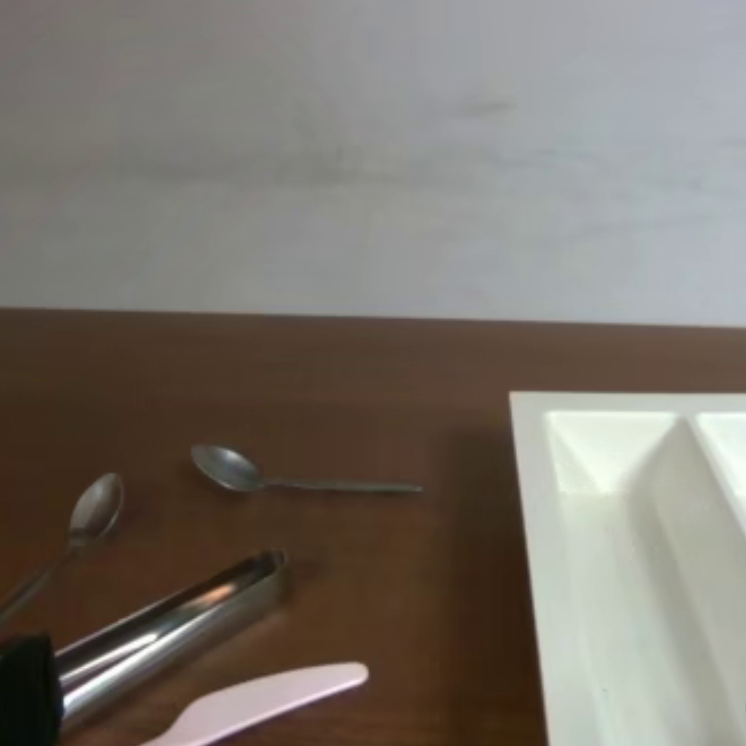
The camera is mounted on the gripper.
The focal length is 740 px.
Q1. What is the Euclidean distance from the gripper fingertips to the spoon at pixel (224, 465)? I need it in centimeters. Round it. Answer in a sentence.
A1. The gap from the gripper tips to the spoon at pixel (224, 465) is around 34 centimetres.

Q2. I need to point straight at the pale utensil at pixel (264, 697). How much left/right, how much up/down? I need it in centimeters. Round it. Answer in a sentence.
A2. For a straight-on approach to the pale utensil at pixel (264, 697), shift the end effector 6 centimetres left and 16 centimetres down.

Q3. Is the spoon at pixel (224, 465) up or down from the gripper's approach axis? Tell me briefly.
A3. Shift down.

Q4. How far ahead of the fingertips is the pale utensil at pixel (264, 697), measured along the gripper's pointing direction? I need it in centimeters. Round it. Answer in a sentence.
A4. To be level with the pale utensil at pixel (264, 697), the gripper must still advance 14 centimetres.

